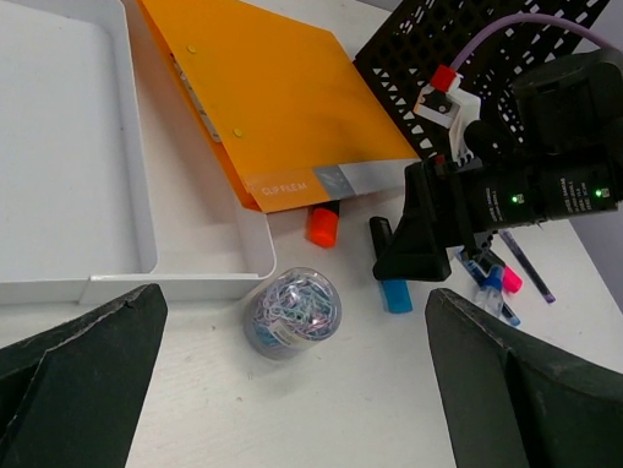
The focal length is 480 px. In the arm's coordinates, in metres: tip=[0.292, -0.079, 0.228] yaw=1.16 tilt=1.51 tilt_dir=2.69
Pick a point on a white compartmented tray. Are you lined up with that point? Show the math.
White compartmented tray: pixel (41, 217)
Going straight down, the gripper lands at: (124, 436)
Offset right in the image ≈ -0.088 m
Offset up in the image ≈ 0.130 m
Image right, in the arm's axes = (cos(yaw), sin(yaw)) = (cos(1.16), sin(1.16)) = (0.399, 0.917)
Image up, in the arm's axes = (-sin(yaw), cos(yaw)) = (-0.917, 0.399)
Move = offset right × image right + offset up × image up = -0.088 × (0.399, 0.917) + 0.130 × (-0.917, 0.399) = (-0.154, -0.029) m
Target = tip + move = (0.292, -0.079) + (-0.154, -0.029) = (0.138, -0.108) m
Length of the move = √((-0.154)² + (-0.029)²) = 0.157 m
Lined up (within 0.02 m)? 0.157 ≥ 0.02, so no
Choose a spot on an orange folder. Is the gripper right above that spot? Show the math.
Orange folder: pixel (299, 131)
Going straight down, the gripper lands at: (124, 436)
Offset right in the image ≈ 0.087 m
Offset up in the image ≈ 0.272 m
Image right, in the arm's axes = (cos(yaw), sin(yaw)) = (cos(1.16), sin(1.16)) = (0.399, 0.917)
Image up, in the arm's axes = (-sin(yaw), cos(yaw)) = (-0.917, 0.399)
Move = offset right × image right + offset up × image up = 0.087 × (0.399, 0.917) + 0.272 × (-0.917, 0.399) = (-0.215, 0.188) m
Target = tip + move = (0.292, -0.079) + (-0.215, 0.188) = (0.077, 0.109) m
Length of the move = √((-0.215)² + 0.188²) = 0.286 m
Lined up (within 0.02 m)? 0.286 ≥ 0.02, so no
